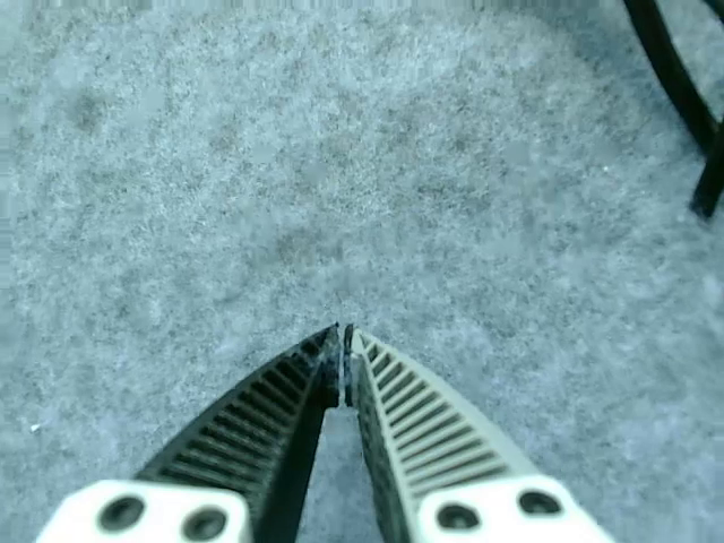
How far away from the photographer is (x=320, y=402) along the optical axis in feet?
0.390

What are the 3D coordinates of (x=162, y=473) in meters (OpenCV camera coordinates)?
(-0.033, 0.033, 0.085)

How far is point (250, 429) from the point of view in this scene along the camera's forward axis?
9.6 cm

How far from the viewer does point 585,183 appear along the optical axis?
13.6 cm

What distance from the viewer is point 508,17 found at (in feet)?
0.478

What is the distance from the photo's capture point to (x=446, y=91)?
0.149 meters

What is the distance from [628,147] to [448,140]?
0.047m

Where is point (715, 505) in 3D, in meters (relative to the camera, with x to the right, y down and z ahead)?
(0.084, 0.055, 0.121)

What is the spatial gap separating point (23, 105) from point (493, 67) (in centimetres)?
16.8

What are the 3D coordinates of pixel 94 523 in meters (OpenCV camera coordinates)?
(-0.037, 0.034, 0.070)

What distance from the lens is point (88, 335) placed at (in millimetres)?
175

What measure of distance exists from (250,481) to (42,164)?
158 mm

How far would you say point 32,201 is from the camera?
0.185 metres

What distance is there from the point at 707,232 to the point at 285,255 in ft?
0.375

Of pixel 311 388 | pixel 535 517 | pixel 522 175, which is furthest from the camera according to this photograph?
pixel 522 175

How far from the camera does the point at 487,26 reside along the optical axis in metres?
0.147

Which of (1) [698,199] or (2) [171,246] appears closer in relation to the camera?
(1) [698,199]

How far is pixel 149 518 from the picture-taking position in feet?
0.235

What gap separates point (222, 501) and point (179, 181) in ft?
0.401

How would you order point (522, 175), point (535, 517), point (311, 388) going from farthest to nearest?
point (522, 175), point (311, 388), point (535, 517)

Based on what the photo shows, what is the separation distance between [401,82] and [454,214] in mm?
44

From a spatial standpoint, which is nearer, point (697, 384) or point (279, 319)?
point (697, 384)

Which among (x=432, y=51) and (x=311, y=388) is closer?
(x=311, y=388)
